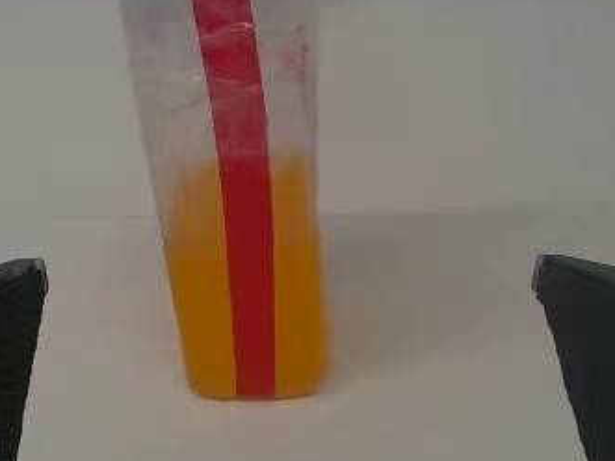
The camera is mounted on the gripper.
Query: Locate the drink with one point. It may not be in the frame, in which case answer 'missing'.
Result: (246, 272)
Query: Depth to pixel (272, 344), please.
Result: 0.199 m
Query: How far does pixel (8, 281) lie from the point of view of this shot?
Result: 0.087 m
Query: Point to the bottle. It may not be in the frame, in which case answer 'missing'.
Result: (222, 86)
